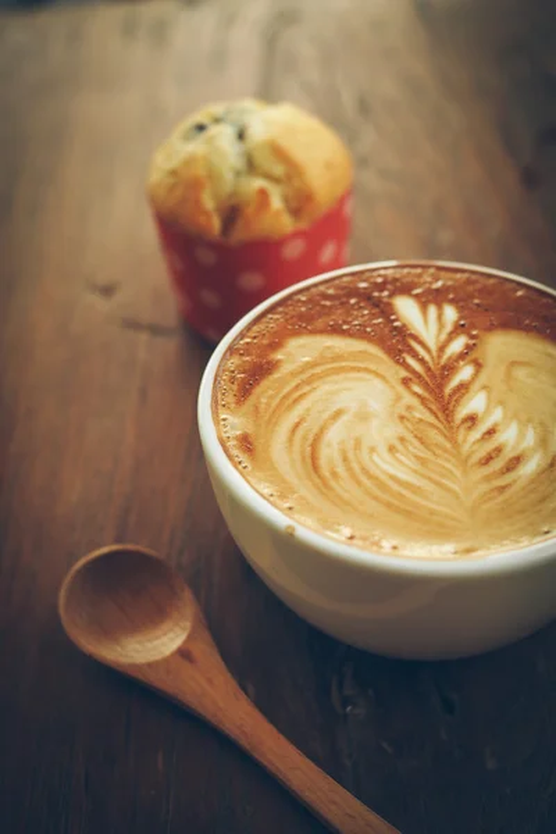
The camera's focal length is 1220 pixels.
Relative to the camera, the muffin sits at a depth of 0.343 m.
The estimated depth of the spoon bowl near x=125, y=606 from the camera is 0.298 m.
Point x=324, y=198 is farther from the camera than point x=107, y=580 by 0.049 m.
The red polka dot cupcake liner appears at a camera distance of 0.350 m.
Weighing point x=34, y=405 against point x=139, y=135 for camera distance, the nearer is point x=34, y=405.
